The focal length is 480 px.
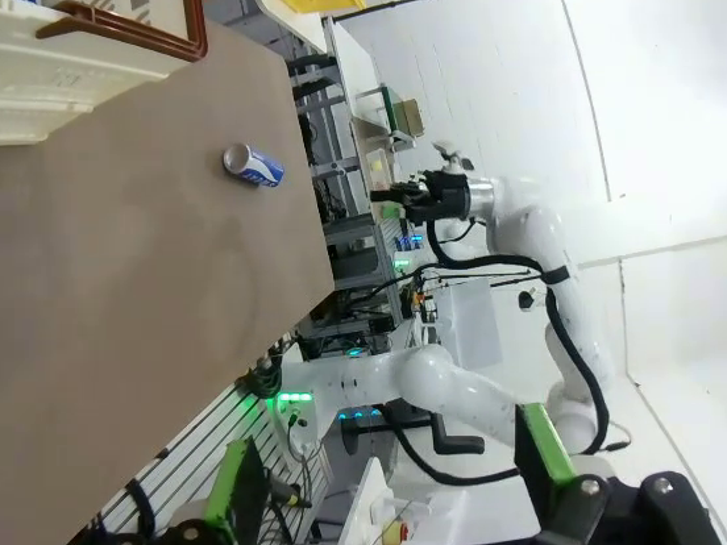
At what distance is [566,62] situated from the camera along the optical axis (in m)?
3.831

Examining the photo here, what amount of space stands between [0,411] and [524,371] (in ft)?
14.985

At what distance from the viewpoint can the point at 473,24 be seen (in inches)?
157.19

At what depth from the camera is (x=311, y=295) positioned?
1012 mm

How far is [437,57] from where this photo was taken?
4.162 meters

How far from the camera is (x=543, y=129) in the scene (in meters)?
4.051

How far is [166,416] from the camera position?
1.649 ft

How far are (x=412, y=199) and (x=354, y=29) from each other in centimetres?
411.9

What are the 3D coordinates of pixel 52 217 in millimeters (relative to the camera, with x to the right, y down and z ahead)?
(-298, -54, 388)

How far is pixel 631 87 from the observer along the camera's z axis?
145.47 inches

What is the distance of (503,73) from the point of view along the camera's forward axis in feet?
13.219

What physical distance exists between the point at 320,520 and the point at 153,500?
63.5 cm

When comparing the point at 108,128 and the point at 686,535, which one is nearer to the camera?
the point at 686,535

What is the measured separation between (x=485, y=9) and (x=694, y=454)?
13.798 ft

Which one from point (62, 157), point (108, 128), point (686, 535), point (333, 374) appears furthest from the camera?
point (333, 374)

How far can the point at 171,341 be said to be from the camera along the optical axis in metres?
0.544

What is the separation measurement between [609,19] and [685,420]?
3634mm

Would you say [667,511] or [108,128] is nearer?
[667,511]

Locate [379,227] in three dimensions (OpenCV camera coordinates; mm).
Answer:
(87, -240, 2513)

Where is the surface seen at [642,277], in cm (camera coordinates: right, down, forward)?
(266.7, 3.1, 405.1)

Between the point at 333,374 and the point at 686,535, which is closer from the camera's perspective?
the point at 686,535

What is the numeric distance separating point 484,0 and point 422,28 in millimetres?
659

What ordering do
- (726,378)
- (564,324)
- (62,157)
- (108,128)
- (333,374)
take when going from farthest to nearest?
1. (726,378)
2. (333,374)
3. (564,324)
4. (108,128)
5. (62,157)
